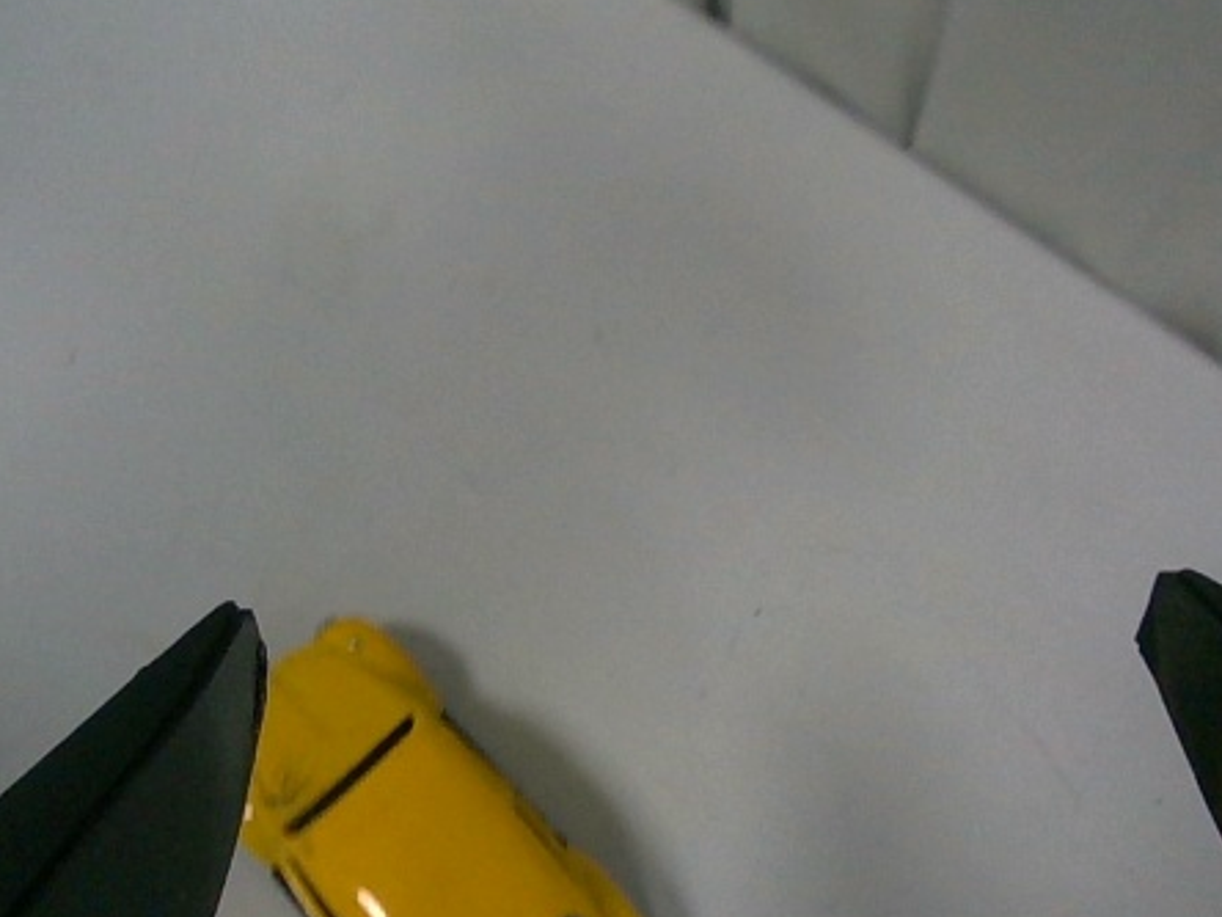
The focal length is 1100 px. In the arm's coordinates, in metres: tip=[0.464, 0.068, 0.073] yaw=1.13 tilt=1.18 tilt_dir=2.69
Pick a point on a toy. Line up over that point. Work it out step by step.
Toy: pixel (444, 849)
Going straight down, the gripper lands at: (585, 893)
Offset right in the picture ≈ -0.025 m
Offset up in the picture ≈ 0.005 m
Picture right, in the arm's axes = (cos(yaw), sin(yaw)) = (cos(1.13), sin(1.13)) = (0.427, 0.904)
Picture up, in the arm's axes = (-sin(yaw), cos(yaw)) = (-0.904, 0.427)
Move = offset right * picture right + offset up * picture up = -0.025 * (0.427, 0.904) + 0.005 * (-0.904, 0.427) = (-0.015, -0.020) m
Target = tip + move = (0.464, 0.068) + (-0.015, -0.020) = (0.449, 0.048) m
Distance to move = sqrt((-0.015)^2 + (-0.020)^2) = 0.025 m
Lined up before the move (within 0.02 m)? 0.025 >= 0.02, so no
